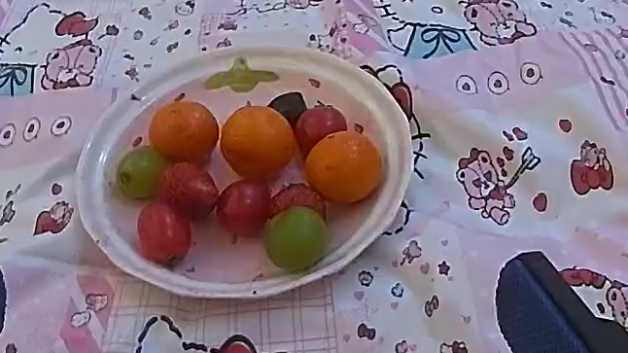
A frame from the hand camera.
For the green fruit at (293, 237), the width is 3.3 centimetres.
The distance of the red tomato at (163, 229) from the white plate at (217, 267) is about 3.6 centimetres.
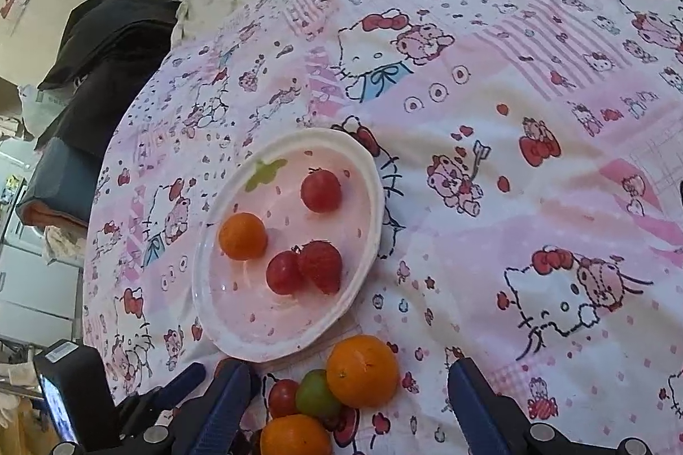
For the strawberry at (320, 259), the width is 3.1 centimetres.
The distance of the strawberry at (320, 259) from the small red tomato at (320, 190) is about 5.9 centimetres.
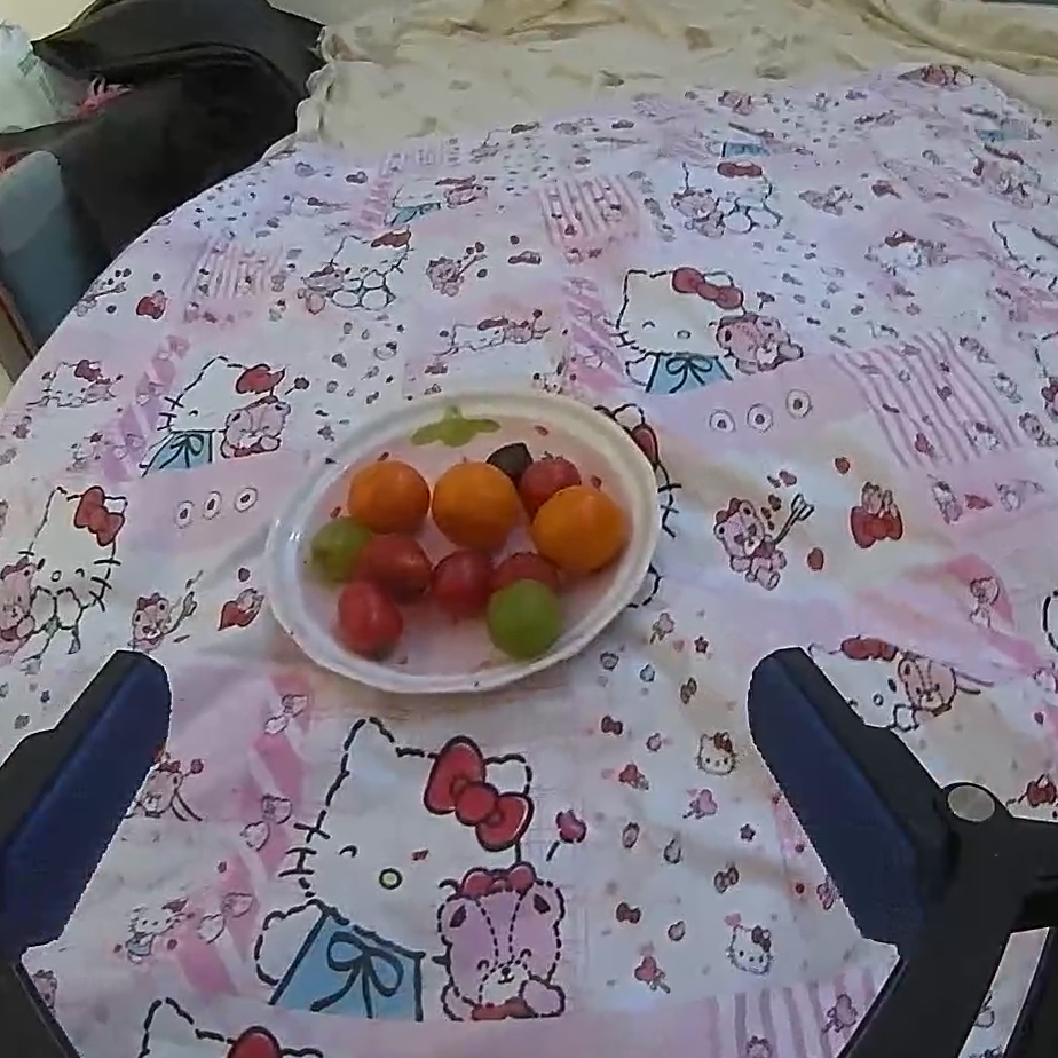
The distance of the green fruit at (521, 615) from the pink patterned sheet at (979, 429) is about 25.9 centimetres.
